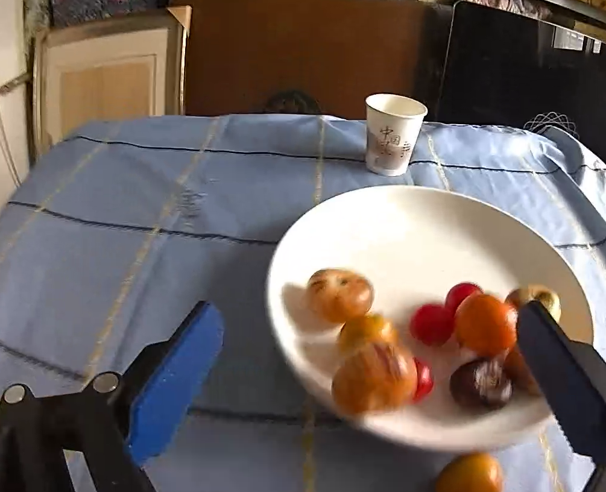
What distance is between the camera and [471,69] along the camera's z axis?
3.342 ft

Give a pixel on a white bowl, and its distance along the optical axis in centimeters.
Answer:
(422, 229), 34.3 centimeters

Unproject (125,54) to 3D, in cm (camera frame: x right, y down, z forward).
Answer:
(-63.0, -60.8, 102.8)

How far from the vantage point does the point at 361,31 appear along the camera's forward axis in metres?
1.05

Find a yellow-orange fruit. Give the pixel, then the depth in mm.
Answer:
(469, 480), 152 mm

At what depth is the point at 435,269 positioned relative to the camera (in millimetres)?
313

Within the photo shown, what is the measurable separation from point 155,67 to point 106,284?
1030 millimetres

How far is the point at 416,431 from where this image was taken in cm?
18.6

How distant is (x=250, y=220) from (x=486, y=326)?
0.24 metres

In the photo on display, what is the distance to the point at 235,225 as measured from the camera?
0.36 metres

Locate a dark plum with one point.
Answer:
[481, 384]

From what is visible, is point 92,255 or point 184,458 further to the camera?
point 92,255

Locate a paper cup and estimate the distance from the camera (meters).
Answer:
[394,135], 0.397 meters

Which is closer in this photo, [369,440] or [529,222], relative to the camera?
[369,440]

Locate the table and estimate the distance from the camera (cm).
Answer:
[133, 229], 34.7 cm

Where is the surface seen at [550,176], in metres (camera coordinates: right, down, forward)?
(0.363, -0.096, 0.454)

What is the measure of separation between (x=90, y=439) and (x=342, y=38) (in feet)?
4.07

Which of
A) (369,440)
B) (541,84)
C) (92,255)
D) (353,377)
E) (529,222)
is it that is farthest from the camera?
(541,84)

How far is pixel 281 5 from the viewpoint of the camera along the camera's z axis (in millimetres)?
1011

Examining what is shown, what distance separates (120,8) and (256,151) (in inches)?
44.56

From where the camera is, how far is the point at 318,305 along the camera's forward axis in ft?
0.82

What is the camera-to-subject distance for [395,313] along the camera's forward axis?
0.914ft
